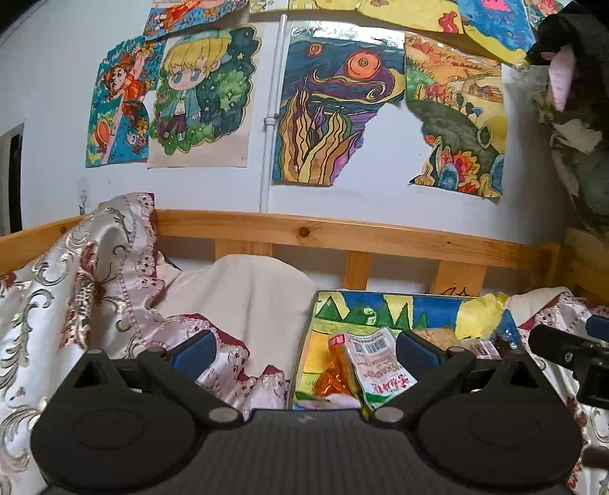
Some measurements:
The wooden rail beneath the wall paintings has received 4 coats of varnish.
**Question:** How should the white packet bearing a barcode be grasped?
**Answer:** It should be held gently by its edges so that the flexible wrapper is neither crushed nor torn.

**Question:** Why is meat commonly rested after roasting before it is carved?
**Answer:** Resting allows the meat to retain more of its juices when it is carved.

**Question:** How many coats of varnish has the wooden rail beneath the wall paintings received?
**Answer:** The wooden rail has received 4 coats of varnish.

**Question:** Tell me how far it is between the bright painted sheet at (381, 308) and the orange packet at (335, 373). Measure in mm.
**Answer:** 173 millimeters

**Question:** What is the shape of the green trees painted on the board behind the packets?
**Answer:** Pointed triangles

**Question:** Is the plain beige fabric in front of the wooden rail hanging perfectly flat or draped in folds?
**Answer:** The plain beige fabric is draped loosely with soft folds.

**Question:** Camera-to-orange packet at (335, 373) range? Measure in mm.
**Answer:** 347 millimeters

